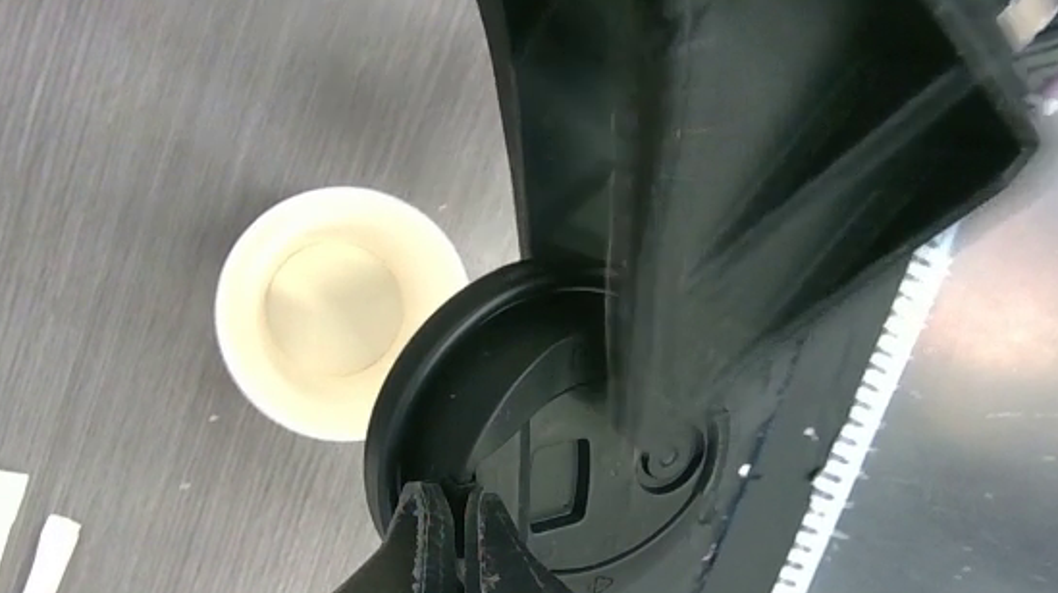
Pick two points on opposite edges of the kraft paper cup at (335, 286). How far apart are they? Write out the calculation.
Actual span ≈ 8.7 cm
Edges: (257, 405), (393, 199)
Span in pixels = √((393 - 257)² + (405 - 199)²) = 247 px
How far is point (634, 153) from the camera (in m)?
0.111
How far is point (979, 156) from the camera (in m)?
0.113
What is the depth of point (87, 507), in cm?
34.2
